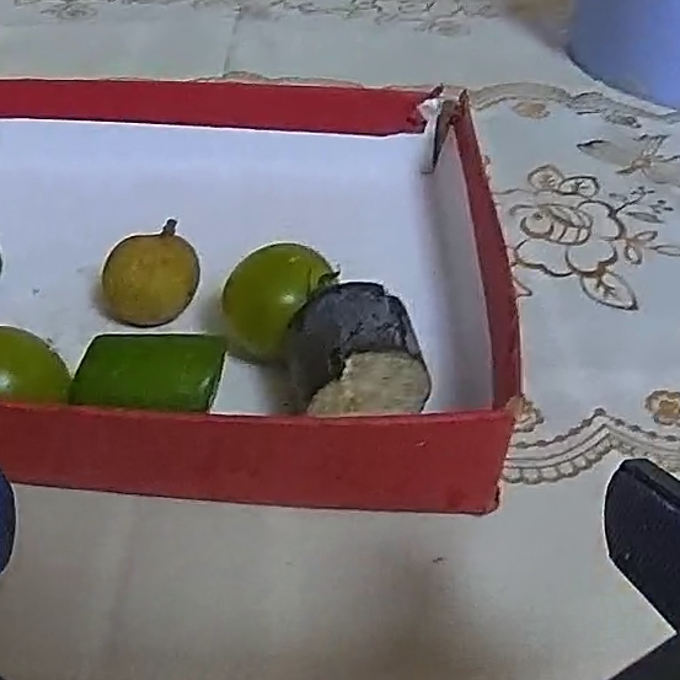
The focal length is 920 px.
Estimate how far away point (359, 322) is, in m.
0.235
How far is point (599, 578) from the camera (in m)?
0.207
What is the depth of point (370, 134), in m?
0.372
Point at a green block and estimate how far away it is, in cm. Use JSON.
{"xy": [151, 371], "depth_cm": 21.9}
